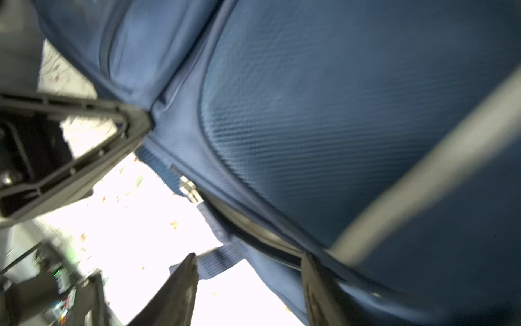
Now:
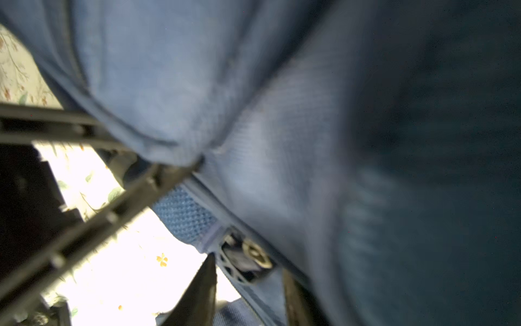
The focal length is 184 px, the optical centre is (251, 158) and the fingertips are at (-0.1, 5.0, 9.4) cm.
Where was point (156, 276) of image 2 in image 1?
[168, 238]
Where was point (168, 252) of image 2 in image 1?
[178, 218]
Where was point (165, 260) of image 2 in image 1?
[175, 225]
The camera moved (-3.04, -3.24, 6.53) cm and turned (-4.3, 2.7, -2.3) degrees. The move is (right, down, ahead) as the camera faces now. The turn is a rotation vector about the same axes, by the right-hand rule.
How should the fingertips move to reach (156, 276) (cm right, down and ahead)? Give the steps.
In image 1: (168, 238)
Lens distortion: small
Corrected for the turn = (168, 238) rotated by (4.3, -2.7, 2.3) degrees = (157, 220)
Disparity in y = 220 - 276 = -56 px
Pixels from centre = 220 - 158 = 62 px
Depth = (focal length * move down - pixels from centre * move ahead) / disparity = (184 * (-3.24) - 62 * 6.53) / (-56) = (-596.16 - 404.86) / (-56) = -1001.02 / (-56) = 17.9 cm
Right of the camera ~ -9.3 cm
Down from the camera ~ 10.8 cm
Offset = (right, down, depth) - fingertips = (-9.3, 10.8, 17.9) - (-0.1, 5.0, 9.4) = (-9.2, 5.8, 8.5) cm
Would the fingertips close on that exact spot? no
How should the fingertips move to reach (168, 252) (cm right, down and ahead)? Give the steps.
In image 1: (178, 218)
Lens distortion: small
Corrected for the turn = (178, 218) rotated by (4.3, -2.7, 2.3) degrees = (167, 201)
Disparity in y = 201 - 252 = -51 px
Pixels from centre = 201 - 158 = 43 px
Depth = (focal length * move down - pixels from centre * move ahead) / disparity = (184 * (-3.24) - 43 * 6.53) / (-51) = (-596.16 - 280.79) / (-51) = -876.95 / (-51) = 17.2 cm
Right of the camera ~ -7.8 cm
Down from the camera ~ 8.3 cm
Offset = (right, down, depth) - fingertips = (-7.8, 8.3, 17.2) - (-0.1, 5.0, 9.4) = (-7.7, 3.3, 7.8) cm
Would the fingertips close on that exact spot? no
